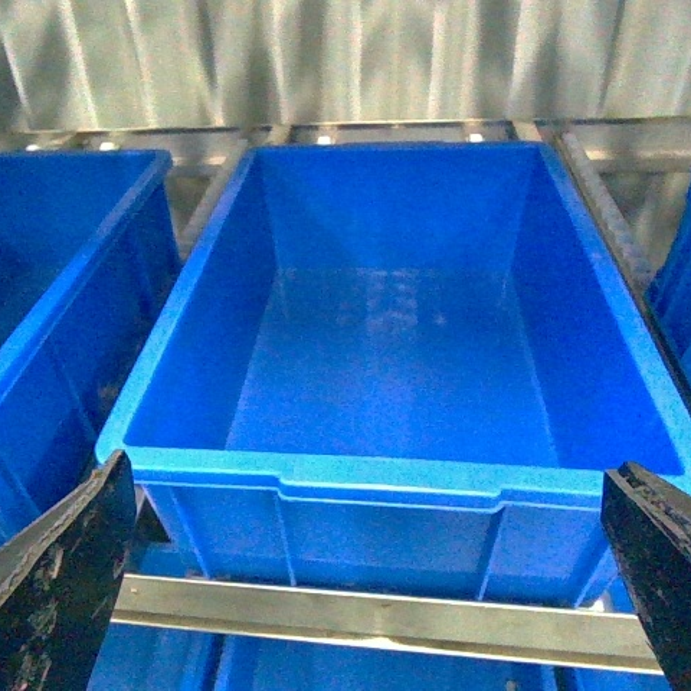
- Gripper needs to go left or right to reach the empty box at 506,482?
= right
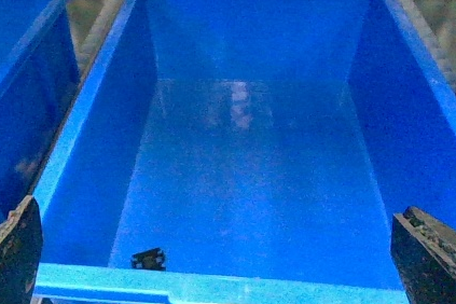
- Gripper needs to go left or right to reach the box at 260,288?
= right
